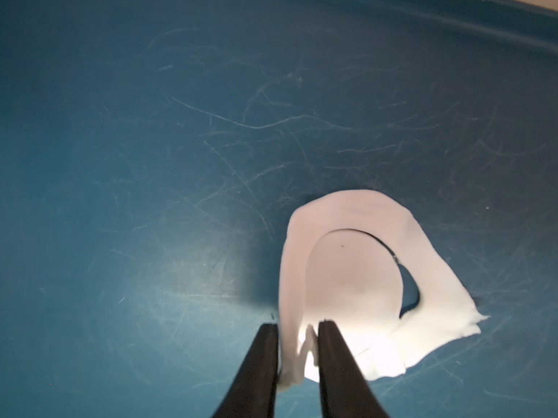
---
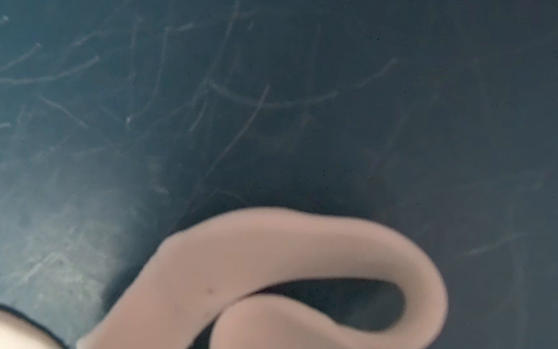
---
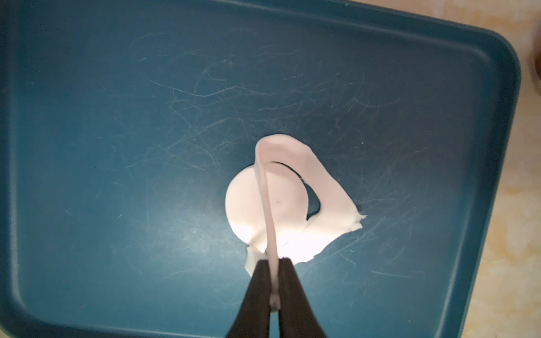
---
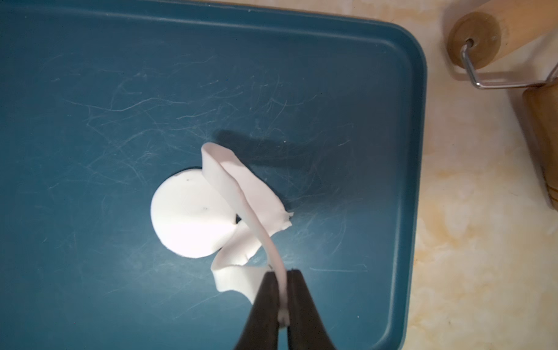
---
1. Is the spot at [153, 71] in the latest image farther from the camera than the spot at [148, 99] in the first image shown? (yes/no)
yes
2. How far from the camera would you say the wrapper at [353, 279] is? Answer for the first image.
about 12.3 centimetres
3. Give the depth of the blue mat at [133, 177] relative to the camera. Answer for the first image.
about 12.5 centimetres
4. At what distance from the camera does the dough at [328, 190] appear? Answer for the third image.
about 14.8 centimetres
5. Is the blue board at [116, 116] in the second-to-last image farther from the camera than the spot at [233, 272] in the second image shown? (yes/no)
yes
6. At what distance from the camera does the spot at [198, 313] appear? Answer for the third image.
about 15.5 centimetres
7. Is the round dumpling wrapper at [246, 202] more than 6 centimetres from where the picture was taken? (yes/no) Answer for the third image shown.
yes
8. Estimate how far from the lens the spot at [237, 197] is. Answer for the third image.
about 14.3 centimetres
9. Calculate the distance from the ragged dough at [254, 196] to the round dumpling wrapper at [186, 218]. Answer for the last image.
about 5.4 centimetres
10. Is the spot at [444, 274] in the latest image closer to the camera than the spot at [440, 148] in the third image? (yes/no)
no
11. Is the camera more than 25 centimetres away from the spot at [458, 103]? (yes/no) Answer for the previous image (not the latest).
no
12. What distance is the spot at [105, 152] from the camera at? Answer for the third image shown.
about 14.1 centimetres
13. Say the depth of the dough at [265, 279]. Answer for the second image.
about 9.4 centimetres
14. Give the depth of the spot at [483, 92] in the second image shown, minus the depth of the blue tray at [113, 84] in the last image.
-5.4 centimetres
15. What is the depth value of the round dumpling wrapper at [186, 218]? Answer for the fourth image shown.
about 15.7 centimetres
